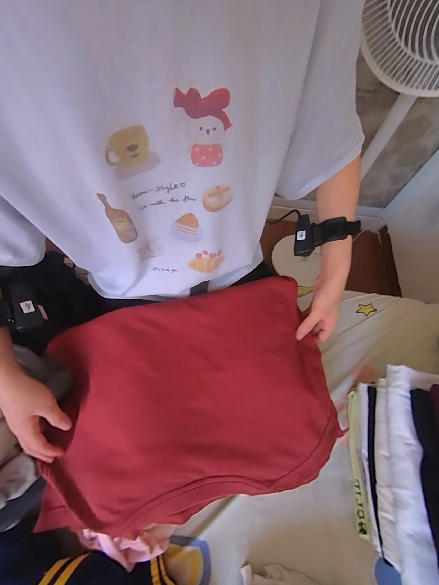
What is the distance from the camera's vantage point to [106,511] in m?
0.277

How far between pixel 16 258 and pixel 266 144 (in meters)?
0.355

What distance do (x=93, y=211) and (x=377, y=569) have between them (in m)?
0.641

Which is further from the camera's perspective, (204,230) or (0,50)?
(204,230)

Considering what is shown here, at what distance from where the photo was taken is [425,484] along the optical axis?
263mm

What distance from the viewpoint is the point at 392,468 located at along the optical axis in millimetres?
292

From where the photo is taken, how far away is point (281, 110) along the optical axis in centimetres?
19.0

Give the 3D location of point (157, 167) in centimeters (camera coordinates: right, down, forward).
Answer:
(-5.8, -11.7, 19.2)

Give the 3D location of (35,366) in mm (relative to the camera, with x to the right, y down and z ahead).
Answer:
(-326, 131, 362)

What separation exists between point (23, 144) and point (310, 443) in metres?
0.456

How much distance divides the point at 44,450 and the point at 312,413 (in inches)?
15.98

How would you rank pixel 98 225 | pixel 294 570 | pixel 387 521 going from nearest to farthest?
pixel 98 225
pixel 387 521
pixel 294 570

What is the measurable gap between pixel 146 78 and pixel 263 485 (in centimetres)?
45.5

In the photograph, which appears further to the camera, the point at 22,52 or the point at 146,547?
the point at 146,547

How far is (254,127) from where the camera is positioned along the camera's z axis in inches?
7.31

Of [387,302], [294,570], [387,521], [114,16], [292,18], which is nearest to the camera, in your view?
[114,16]

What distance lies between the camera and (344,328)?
46.9 cm

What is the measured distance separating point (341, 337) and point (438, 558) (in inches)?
12.06

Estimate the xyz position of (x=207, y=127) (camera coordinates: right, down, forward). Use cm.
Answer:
(-1.0, -13.5, 16.7)

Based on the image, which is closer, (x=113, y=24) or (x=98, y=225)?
(x=113, y=24)

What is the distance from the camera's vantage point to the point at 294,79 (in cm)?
17.6

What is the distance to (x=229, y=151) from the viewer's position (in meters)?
0.186

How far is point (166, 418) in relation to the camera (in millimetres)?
302
